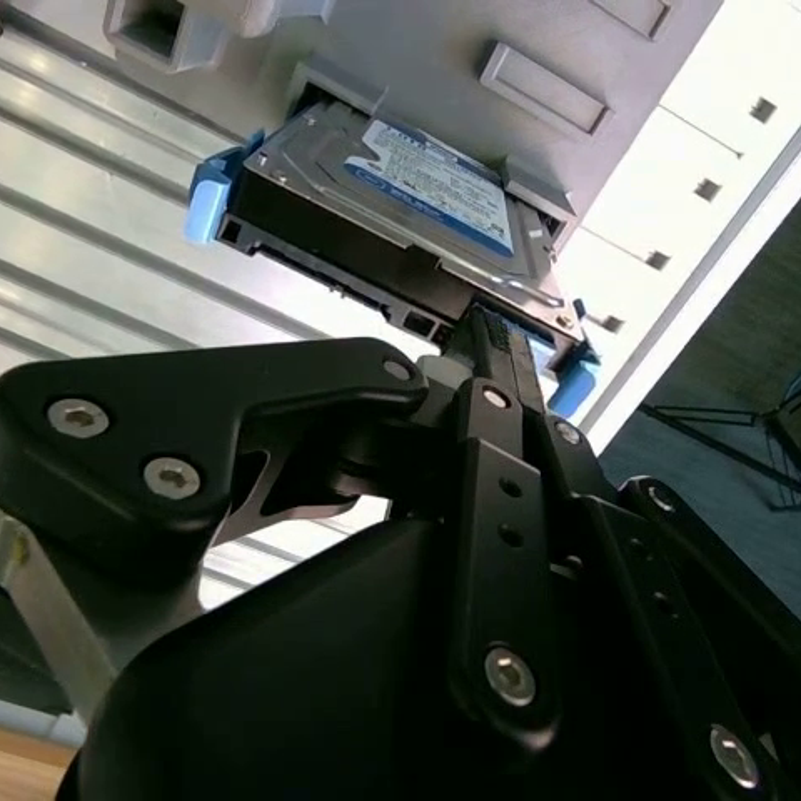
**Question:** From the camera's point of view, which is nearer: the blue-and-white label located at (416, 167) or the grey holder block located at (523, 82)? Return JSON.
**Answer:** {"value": "blue-and-white label"}

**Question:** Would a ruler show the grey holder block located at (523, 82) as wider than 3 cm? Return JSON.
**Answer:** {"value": false}

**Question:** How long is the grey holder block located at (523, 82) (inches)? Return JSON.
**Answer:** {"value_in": 2.2}

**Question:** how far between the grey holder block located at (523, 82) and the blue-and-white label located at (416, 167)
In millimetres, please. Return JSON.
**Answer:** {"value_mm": 80}

